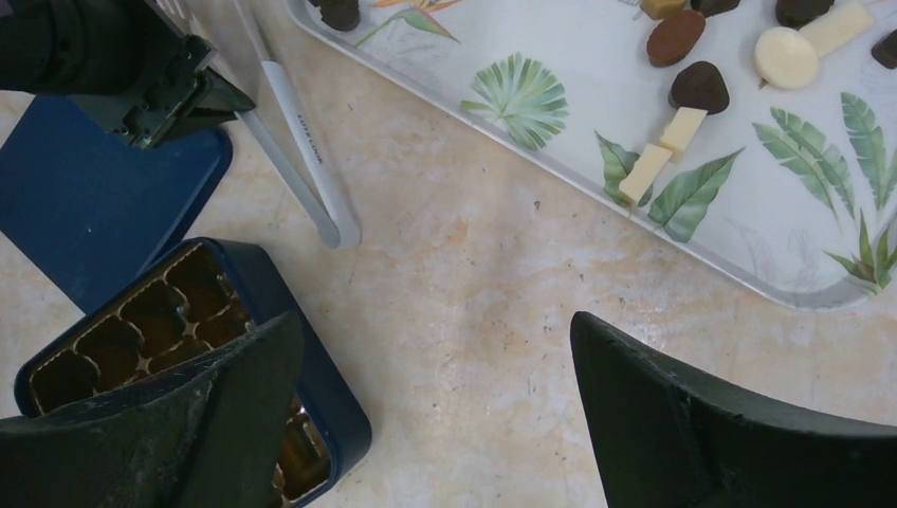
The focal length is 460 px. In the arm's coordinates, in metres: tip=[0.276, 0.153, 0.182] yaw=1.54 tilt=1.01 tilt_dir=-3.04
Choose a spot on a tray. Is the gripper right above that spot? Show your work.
Tray: pixel (533, 68)
Where the gripper would land: (491, 318)
Error right in the picture ≈ 0.032 m
Error up in the picture ≈ 0.170 m
Picture right, in the arm's axes = (cos(yaw), sin(yaw)) = (cos(1.54), sin(1.54)) = (0.031, 1.000)
Picture up, in the arm's axes = (-sin(yaw), cos(yaw)) = (-1.000, 0.031)
Move = error right * picture right + error up * picture up = 0.032 * (0.031, 1.000) + 0.170 * (-1.000, 0.031) = (-0.169, 0.037) m
New position = tip + move = (0.276, 0.153) + (-0.169, 0.037) = (0.107, 0.190) m
Length of the move = sqrt((-0.169)^2 + 0.037^2) = 0.173 m
Lined up (within 0.02 m)? 0.173 >= 0.02, so no
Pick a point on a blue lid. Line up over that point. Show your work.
Blue lid: pixel (104, 200)
Where the gripper would land: (491, 318)
Error right in the picture ≈ -0.314 m
Error up in the picture ≈ 0.092 m
Picture right, in the arm's axes = (cos(yaw), sin(yaw)) = (cos(1.54), sin(1.54)) = (0.031, 1.000)
Picture up, in the arm's axes = (-sin(yaw), cos(yaw)) = (-1.000, 0.031)
Move = error right * picture right + error up * picture up = -0.314 * (0.031, 1.000) + 0.092 * (-1.000, 0.031) = (-0.102, -0.311) m
New position = tip + move = (0.276, 0.153) + (-0.102, -0.311) = (0.174, -0.158) m
Length of the move = sqrt((-0.102)^2 + (-0.311)^2) = 0.327 m
Lined up to begin with (within 0.02 m)? 0.327 >= 0.02, so no
